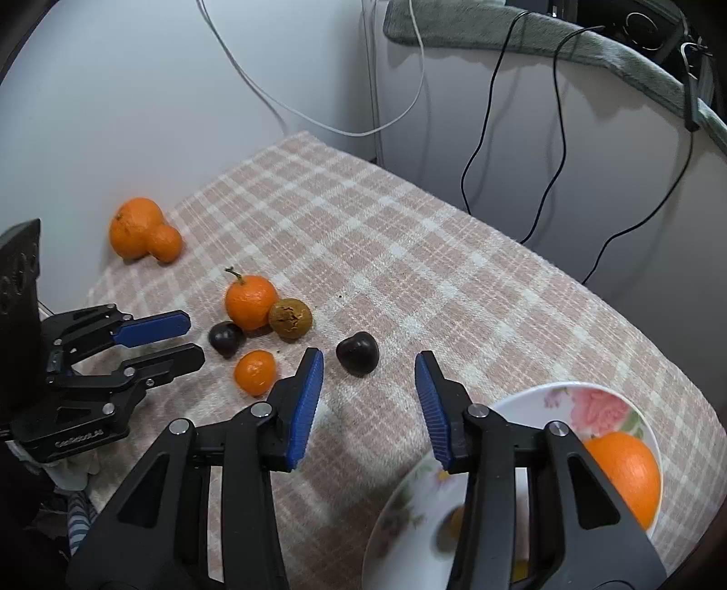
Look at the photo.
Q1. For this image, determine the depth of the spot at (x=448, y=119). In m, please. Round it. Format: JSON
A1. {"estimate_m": 0.35}

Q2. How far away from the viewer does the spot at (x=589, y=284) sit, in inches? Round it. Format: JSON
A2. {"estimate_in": 13}

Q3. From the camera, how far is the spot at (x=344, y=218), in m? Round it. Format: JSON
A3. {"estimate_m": 0.24}

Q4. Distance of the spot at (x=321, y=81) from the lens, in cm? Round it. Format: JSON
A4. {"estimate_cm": 33}

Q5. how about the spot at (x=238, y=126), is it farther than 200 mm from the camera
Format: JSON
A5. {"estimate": true}

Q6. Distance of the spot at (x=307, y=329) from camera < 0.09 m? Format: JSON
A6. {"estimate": false}

